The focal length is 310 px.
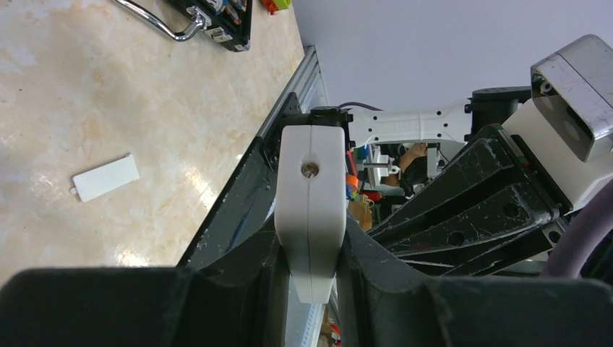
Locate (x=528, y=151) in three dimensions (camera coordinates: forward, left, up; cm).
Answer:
(17.1, -11.9, 1.2)

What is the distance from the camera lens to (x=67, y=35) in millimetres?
252

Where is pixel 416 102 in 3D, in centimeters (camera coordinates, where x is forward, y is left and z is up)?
(86.7, -29.1, 19.9)

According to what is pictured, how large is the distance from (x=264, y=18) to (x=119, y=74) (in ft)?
1.144

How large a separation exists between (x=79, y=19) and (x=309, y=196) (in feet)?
0.960

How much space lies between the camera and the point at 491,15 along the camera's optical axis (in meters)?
0.675

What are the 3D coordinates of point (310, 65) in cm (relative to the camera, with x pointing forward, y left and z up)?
(79.3, 0.3, 27.5)

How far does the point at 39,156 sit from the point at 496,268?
1.089 ft

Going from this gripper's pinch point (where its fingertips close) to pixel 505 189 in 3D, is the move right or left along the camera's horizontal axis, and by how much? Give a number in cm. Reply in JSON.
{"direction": "right", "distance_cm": 9.9}

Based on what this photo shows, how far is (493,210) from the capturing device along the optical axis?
0.163 meters

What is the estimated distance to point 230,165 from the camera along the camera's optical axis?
1.546ft

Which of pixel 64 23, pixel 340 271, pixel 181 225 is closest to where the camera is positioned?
pixel 340 271

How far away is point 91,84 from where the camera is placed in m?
0.270

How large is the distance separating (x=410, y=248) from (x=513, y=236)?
0.054 meters

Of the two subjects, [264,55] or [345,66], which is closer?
[264,55]

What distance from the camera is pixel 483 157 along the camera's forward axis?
170 millimetres

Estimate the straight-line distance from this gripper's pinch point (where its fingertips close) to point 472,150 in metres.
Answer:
0.100

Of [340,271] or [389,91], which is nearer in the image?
[340,271]

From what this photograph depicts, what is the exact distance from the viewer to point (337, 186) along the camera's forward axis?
0.303ft

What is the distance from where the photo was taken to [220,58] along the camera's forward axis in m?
0.445

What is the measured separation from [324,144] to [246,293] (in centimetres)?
5.0

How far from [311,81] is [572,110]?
71.4cm

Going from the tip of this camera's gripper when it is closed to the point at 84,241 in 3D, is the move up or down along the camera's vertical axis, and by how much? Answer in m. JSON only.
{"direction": "down", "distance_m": 0.039}

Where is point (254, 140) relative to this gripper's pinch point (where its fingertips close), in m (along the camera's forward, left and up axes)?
(0.394, 0.099, 0.077)

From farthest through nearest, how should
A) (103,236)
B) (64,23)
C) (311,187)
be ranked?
(103,236)
(64,23)
(311,187)

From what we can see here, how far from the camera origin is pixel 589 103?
12.0 cm

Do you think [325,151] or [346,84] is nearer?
[325,151]
